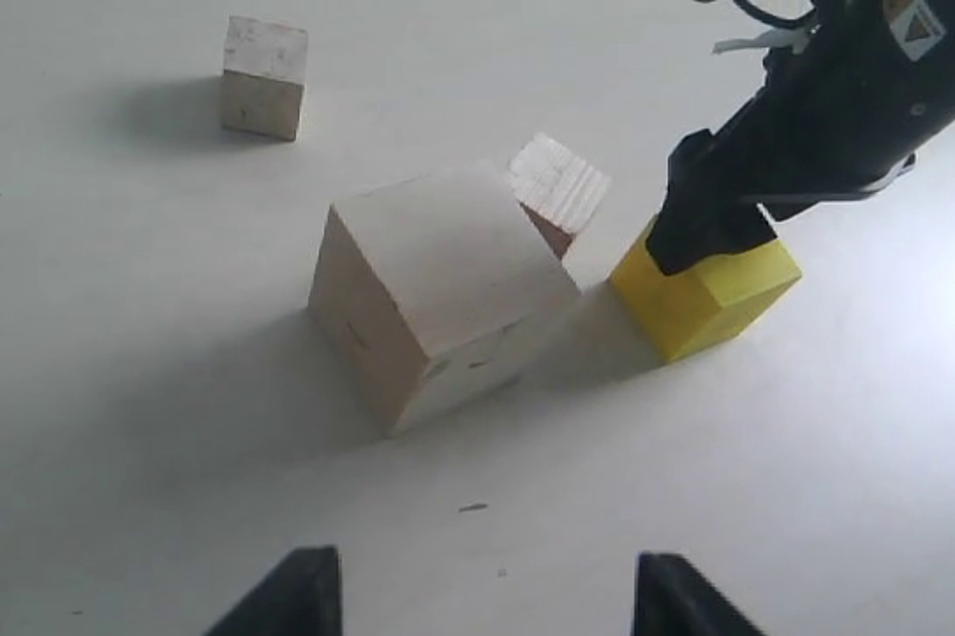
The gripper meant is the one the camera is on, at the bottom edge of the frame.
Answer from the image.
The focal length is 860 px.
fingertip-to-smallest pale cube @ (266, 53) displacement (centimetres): 11.1 left, 7.3 up and 35.9 forward
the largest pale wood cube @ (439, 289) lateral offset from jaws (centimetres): 2.1 left
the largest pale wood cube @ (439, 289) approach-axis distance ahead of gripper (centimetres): 23.6
